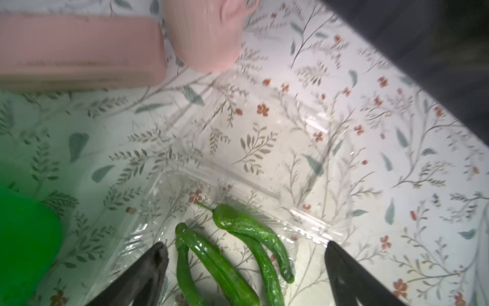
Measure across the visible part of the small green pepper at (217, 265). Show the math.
Actual span ≈ 1.9 cm
Opposite edges: (209, 272), (225, 259)
Span in pixels = √((225 − 209)² + (272 − 259)²) = 21 px
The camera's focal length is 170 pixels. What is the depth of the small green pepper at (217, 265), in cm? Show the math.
Depth = focal length × actual span / span in pixels = 170 × 1.9 / 21 = 15.4 cm
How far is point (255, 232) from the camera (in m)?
0.170
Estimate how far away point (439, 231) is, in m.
0.218
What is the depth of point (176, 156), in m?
0.192
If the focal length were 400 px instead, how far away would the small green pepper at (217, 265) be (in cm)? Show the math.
Depth = focal length × actual span / span in pixels = 400 × 1.9 / 21 = 36.2 cm
